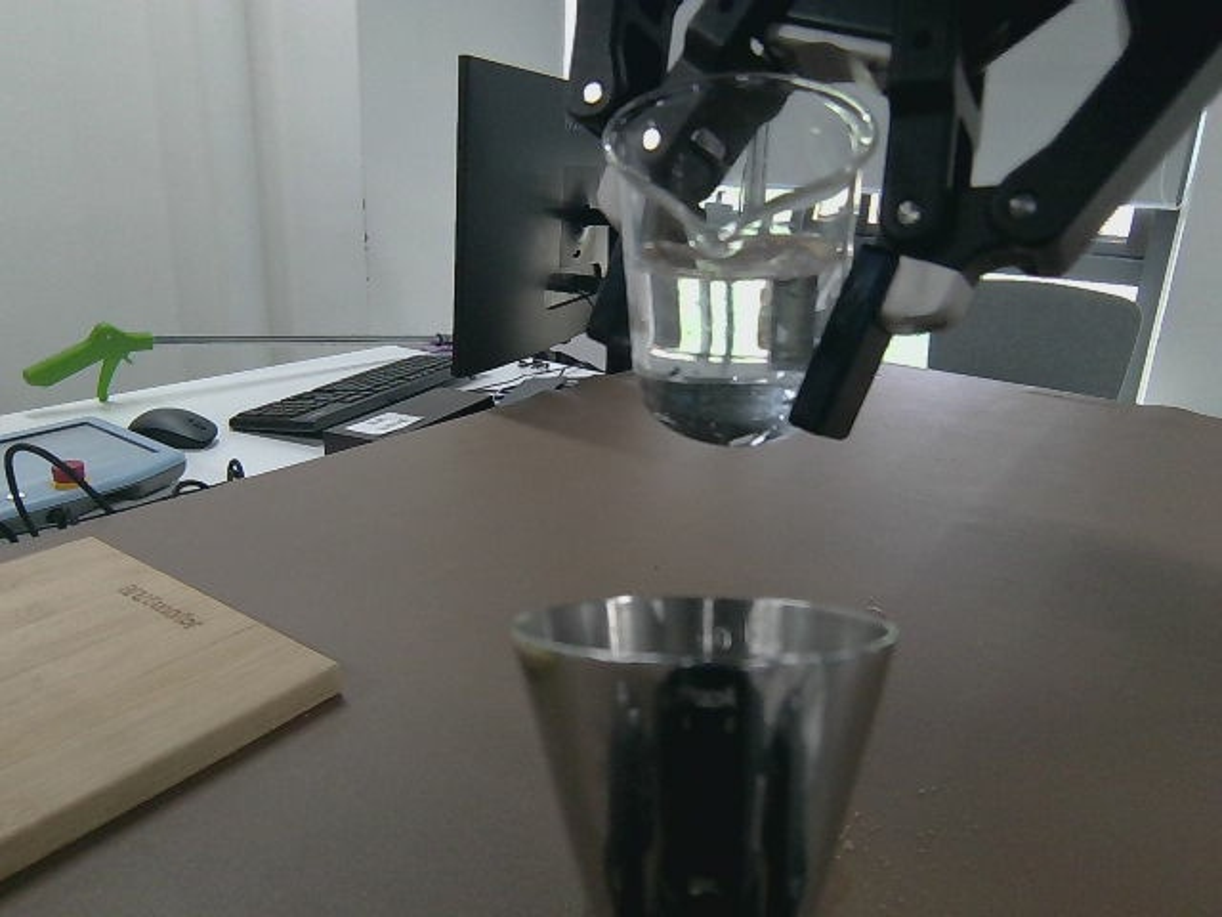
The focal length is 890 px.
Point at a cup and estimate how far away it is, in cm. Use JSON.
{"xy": [703, 753], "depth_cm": 12.5}
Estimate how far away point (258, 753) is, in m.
0.394
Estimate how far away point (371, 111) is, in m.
2.233
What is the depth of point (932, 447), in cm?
88.5
